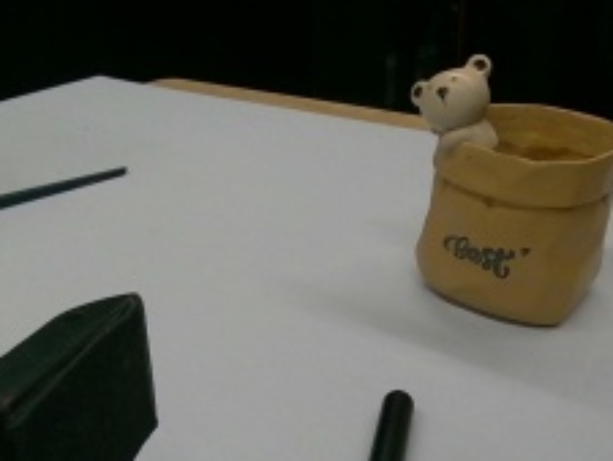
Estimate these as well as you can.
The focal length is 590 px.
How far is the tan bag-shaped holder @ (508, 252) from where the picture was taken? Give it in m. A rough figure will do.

0.24 m

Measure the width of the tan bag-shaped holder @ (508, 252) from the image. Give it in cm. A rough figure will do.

7 cm

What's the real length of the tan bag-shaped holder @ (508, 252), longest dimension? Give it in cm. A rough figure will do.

10 cm

